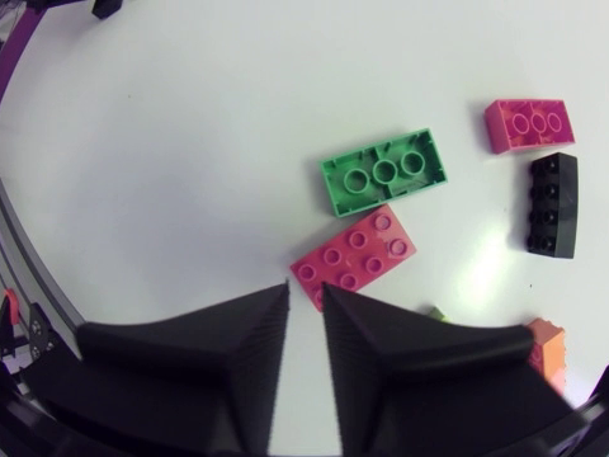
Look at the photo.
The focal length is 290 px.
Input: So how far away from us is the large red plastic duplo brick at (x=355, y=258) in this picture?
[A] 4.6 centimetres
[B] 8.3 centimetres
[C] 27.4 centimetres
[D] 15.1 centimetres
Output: D
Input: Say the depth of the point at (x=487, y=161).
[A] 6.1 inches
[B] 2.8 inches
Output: A
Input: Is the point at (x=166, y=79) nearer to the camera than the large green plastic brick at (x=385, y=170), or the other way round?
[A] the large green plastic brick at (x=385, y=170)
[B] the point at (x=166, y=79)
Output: A
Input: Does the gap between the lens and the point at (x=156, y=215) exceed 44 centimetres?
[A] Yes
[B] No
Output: B
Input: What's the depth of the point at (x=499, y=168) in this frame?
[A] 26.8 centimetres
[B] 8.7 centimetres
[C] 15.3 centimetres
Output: C
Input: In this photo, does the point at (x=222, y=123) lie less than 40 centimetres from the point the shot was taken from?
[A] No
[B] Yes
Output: B
